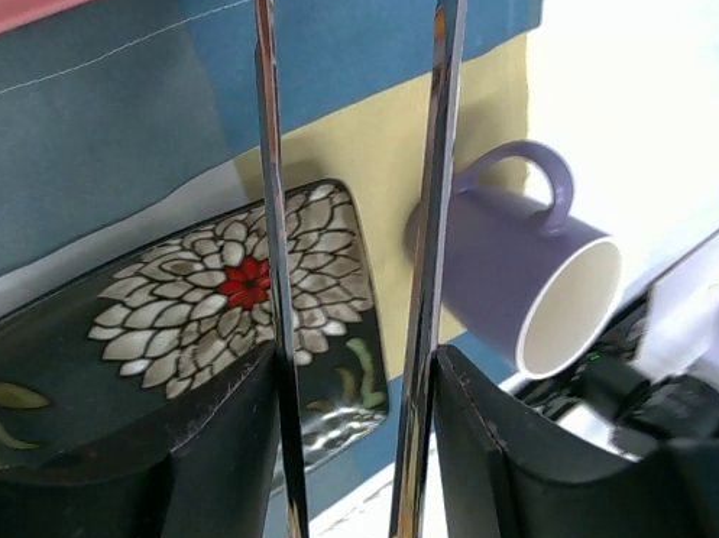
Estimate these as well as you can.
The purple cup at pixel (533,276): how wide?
Approx. 8.1 cm.

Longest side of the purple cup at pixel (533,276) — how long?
Approx. 12.0 cm.

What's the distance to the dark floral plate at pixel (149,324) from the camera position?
Approx. 25.2 cm.

